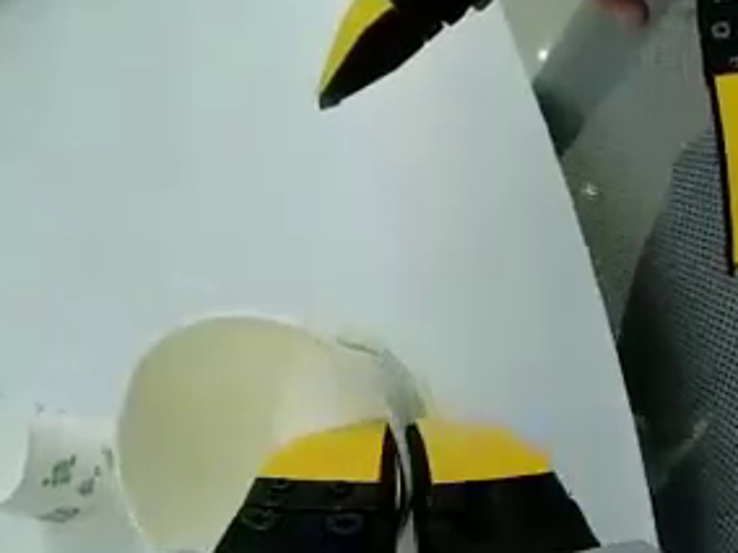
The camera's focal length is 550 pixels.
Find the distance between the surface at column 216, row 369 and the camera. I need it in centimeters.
Approximately 11.7 centimeters.
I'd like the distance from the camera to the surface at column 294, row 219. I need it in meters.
It's 0.315 meters away.
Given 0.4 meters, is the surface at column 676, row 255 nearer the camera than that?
yes
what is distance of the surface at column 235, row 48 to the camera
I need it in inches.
Roughly 15.3 inches.
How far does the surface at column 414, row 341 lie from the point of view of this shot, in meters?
Close to 0.274 meters.
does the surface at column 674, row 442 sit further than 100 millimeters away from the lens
yes
